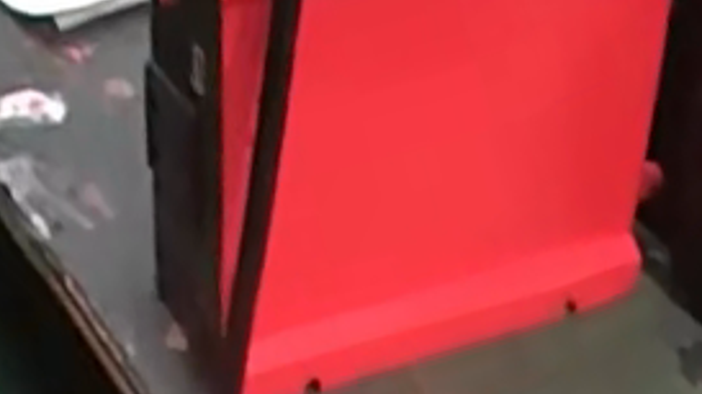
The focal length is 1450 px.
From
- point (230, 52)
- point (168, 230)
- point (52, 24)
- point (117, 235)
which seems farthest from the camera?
point (52, 24)

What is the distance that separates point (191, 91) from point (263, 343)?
0.09 metres

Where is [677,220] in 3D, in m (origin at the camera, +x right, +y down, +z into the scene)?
(0.126, 0.009, 0.561)

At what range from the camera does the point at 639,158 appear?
530 mm

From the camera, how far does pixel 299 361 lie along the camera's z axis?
0.49m

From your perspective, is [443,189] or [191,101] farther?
[443,189]

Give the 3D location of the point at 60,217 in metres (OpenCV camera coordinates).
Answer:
(-0.107, 0.008, 0.534)

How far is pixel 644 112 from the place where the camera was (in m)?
0.52

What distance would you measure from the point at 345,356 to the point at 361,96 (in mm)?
97

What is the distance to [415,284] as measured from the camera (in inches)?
19.79

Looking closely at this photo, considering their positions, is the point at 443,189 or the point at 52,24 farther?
the point at 52,24

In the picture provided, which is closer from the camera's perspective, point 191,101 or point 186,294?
point 191,101

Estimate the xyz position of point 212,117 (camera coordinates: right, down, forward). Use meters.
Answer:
(-0.042, -0.024, 0.435)

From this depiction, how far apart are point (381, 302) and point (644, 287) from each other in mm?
116

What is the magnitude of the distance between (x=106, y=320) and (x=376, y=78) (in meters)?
0.13

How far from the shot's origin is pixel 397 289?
1.637ft

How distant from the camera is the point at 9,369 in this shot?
1.18 m

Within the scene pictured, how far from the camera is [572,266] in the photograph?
0.54m

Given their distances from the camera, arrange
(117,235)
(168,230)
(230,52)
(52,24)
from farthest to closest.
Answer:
(52,24) > (117,235) > (168,230) > (230,52)

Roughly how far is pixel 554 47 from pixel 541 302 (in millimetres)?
101

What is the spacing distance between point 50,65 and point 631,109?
9.04 inches

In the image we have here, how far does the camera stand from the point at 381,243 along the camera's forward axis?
0.49 m

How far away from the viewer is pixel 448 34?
1.510 ft
